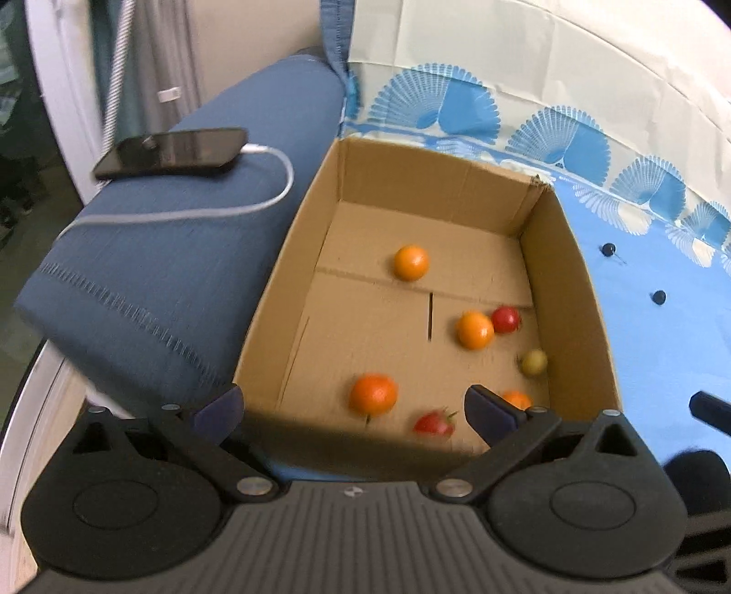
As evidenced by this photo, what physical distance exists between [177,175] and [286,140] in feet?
0.499

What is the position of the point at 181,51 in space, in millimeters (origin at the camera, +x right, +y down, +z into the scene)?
(-469, -675, 625)

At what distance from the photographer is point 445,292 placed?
382 millimetres

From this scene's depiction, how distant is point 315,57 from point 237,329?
617 millimetres

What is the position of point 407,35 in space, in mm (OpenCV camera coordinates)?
(98, -523, 502)

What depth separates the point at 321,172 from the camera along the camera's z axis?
334 mm

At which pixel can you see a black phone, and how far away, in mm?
(172, 153), 268 mm

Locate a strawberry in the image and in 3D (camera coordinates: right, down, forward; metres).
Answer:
(434, 424), at (0.063, 0.096, 0.258)

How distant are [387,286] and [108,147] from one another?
24.39 inches

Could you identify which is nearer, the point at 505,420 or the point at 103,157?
the point at 505,420

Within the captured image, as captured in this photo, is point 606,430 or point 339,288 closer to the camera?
point 606,430

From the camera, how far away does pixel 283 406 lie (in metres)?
0.286

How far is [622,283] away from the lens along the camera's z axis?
1.489 feet

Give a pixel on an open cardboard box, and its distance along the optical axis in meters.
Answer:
(434, 174), 0.402 meters

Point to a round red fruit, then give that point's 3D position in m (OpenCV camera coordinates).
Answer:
(506, 319), at (0.160, 0.015, 0.338)

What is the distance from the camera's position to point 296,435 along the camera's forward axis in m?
0.200

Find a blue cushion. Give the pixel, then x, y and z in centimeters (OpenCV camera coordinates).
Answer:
(183, 256), at (-13.1, -3.6, 23.1)

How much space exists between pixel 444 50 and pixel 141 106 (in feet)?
2.219

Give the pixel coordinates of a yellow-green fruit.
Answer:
[533, 362]

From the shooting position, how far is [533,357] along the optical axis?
0.309 m

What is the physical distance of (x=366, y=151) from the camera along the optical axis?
0.391 metres

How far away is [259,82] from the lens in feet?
1.482
